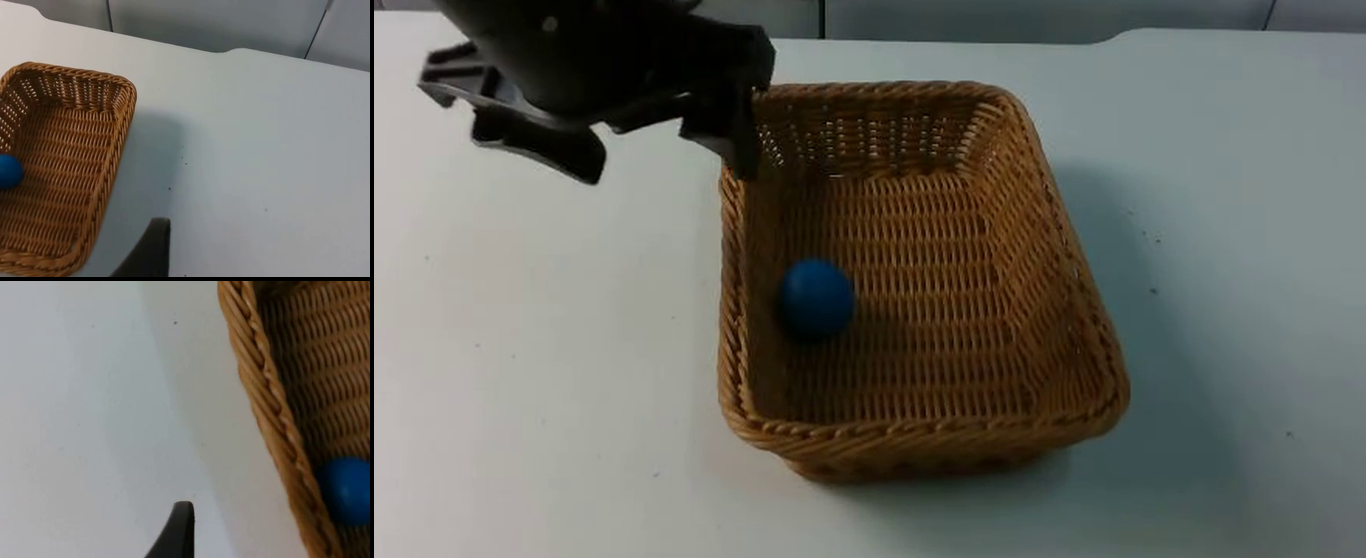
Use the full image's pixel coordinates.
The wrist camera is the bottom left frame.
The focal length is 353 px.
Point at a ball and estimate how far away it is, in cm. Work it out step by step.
Position in the image: (346, 489)
Edges: (343, 457), (343, 524)
Size in pixels = 524 - 457 = 67 px
Actual size ≈ 3.9 cm
Depth = focal length · actual size / size in pixels = 353 · 3.9 / 67 = 20.5 cm
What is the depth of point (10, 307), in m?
0.21
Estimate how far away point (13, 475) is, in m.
0.21
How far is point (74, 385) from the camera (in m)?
0.22
